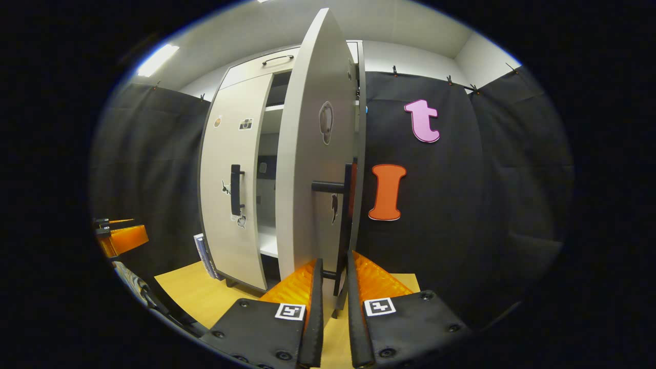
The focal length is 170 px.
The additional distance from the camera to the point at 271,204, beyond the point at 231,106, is 15 inches.
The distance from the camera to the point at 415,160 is 29 inches.
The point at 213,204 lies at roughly 15 inches from the camera.
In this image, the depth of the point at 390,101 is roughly 30 inches.
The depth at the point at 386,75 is 30 inches.
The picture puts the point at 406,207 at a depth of 30 inches.
